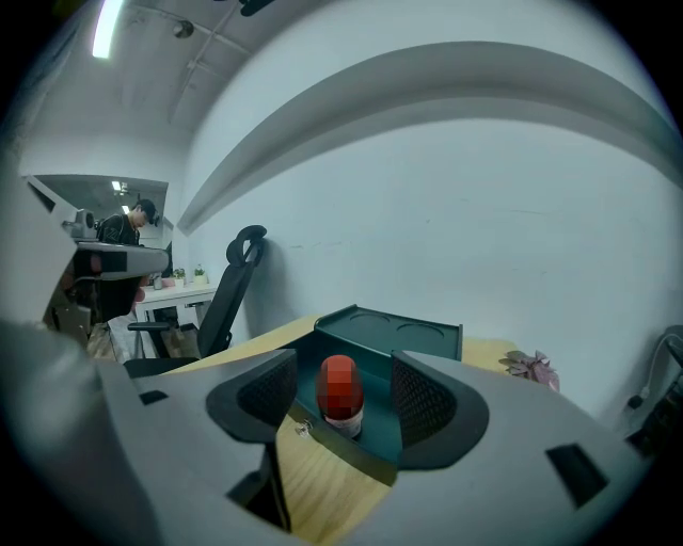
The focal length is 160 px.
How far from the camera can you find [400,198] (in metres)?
0.404

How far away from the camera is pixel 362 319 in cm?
32.9

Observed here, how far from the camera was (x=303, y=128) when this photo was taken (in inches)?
21.08

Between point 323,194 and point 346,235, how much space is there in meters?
0.176

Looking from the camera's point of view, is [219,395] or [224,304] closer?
[219,395]

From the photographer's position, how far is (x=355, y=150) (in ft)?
1.504

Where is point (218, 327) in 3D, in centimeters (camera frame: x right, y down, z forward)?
(-38.4, 17.7, 41.7)

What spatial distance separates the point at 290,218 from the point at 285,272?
0.224 metres

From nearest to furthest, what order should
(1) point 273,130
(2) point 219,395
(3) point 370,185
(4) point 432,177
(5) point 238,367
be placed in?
1. (2) point 219,395
2. (5) point 238,367
3. (4) point 432,177
4. (3) point 370,185
5. (1) point 273,130

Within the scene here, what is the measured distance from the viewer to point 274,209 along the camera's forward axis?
668mm

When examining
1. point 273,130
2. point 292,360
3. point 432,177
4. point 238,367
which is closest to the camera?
point 238,367

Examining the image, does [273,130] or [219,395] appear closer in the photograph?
[219,395]

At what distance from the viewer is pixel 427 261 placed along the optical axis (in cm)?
38.2

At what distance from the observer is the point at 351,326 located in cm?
30.0

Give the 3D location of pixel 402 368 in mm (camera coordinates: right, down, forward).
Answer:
(39, 61, 89)

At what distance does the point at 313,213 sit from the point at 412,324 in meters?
0.476

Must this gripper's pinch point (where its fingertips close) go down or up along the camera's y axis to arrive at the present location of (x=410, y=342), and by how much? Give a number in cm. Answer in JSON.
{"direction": "down", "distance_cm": 5.9}

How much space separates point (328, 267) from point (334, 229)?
0.126m

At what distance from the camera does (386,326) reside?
0.290m

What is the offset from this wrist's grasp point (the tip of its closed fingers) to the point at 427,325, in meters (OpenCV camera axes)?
(0.169, 0.050, 0.167)

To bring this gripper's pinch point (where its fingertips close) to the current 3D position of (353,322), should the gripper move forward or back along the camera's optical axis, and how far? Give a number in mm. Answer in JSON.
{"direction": "forward", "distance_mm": 210}

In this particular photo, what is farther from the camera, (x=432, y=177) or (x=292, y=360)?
(x=432, y=177)

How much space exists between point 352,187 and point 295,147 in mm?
386

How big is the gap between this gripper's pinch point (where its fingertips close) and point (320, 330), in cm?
18.6

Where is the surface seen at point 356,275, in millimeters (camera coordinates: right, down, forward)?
(48, 13, 485)

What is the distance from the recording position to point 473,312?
0.329m

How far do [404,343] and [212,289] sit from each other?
1243mm
